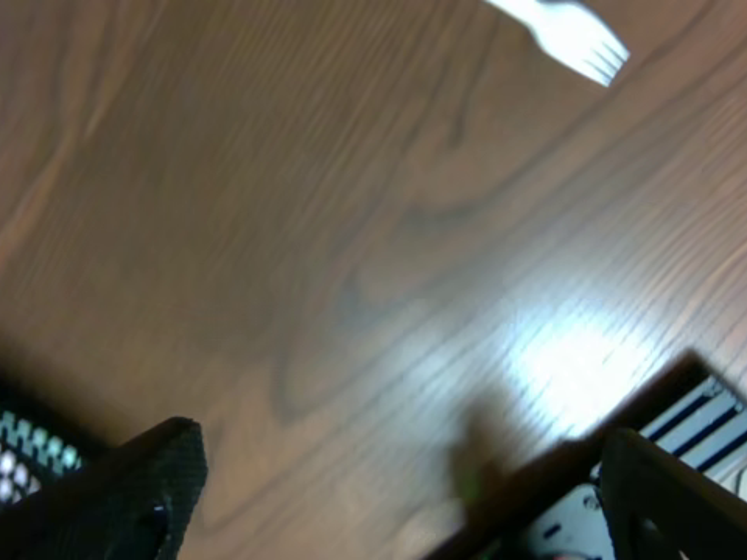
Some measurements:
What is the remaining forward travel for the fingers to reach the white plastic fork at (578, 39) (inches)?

~9.0 in

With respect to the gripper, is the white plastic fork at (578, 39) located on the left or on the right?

Right

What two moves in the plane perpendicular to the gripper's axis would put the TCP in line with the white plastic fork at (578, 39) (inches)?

3.8 in right, 3.0 in up

